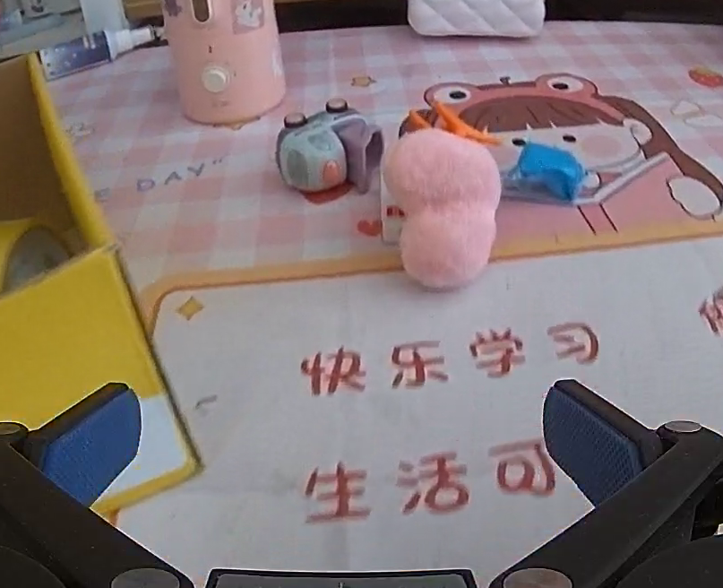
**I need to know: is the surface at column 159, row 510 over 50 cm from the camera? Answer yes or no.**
No

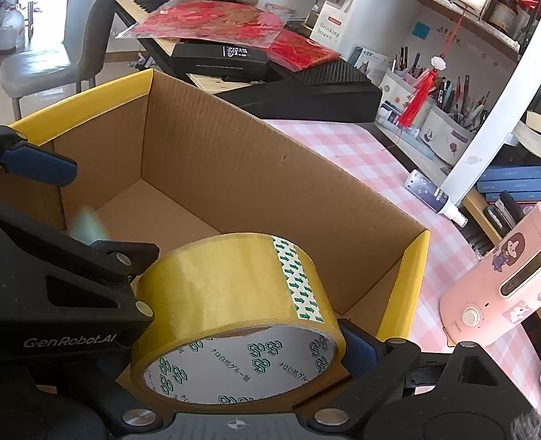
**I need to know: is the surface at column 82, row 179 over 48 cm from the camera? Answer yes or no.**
No

